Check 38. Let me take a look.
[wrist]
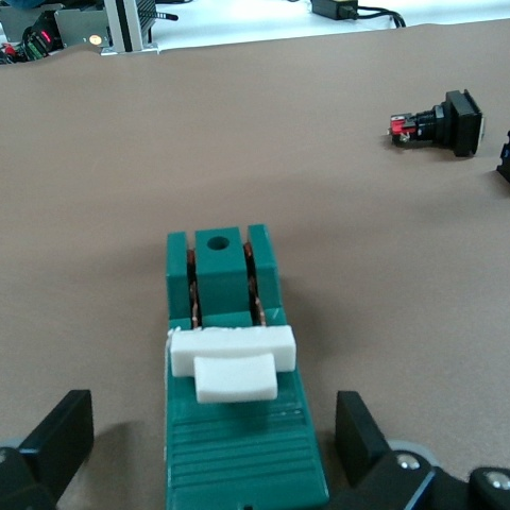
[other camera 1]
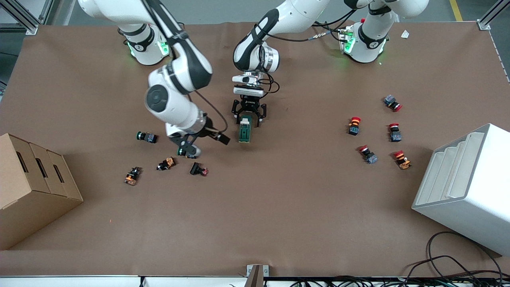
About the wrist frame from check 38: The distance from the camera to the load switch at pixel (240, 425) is 12 cm.
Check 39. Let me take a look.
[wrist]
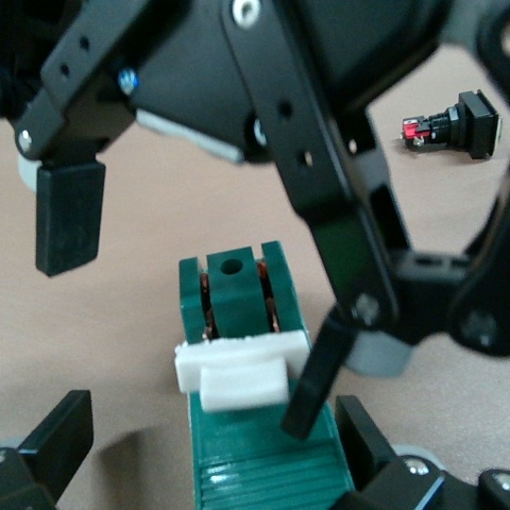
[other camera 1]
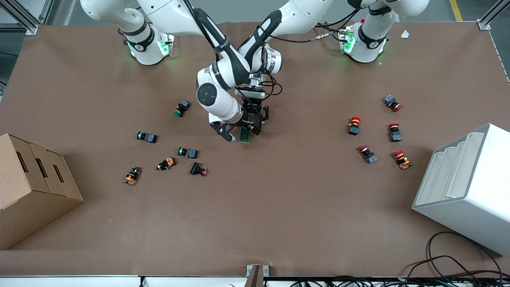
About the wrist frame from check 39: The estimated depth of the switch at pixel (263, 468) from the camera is 12 cm.
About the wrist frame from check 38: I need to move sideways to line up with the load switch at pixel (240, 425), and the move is 1 cm right.
